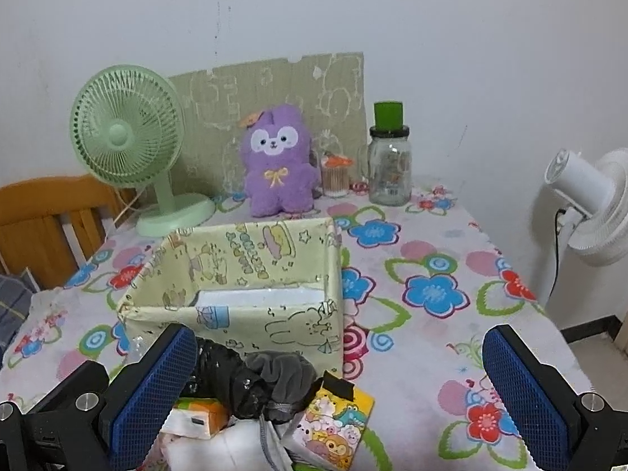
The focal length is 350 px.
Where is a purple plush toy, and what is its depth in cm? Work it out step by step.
Location: (280, 177)
Opposite edges: (246, 169), (309, 154)
Apparent span = sqrt((309 - 246)^2 + (169 - 154)^2) = 65 px
Actual span ≈ 12.3 cm
Distance from the camera = focal length * actual span / apparent span = 350 * 12.3 / 65 = 66.2 cm
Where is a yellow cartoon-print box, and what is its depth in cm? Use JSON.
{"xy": [252, 286], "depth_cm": 40.7}
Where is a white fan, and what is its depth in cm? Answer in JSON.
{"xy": [614, 195], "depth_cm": 56.6}
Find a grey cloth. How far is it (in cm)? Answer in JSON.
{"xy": [290, 377], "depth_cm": 24.6}
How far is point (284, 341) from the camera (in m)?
0.263
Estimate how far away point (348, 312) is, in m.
0.384
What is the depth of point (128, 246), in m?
0.558
